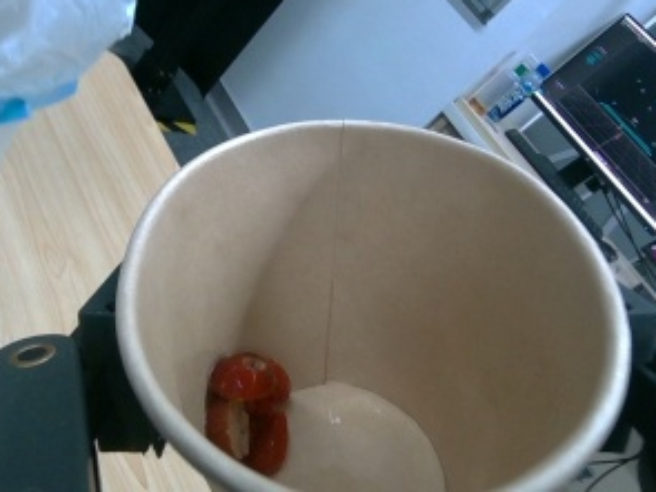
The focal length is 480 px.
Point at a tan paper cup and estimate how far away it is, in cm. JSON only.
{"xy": [368, 303], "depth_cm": 12.9}
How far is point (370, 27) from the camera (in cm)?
150.4
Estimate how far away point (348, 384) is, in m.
0.147
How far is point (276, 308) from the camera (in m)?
0.127
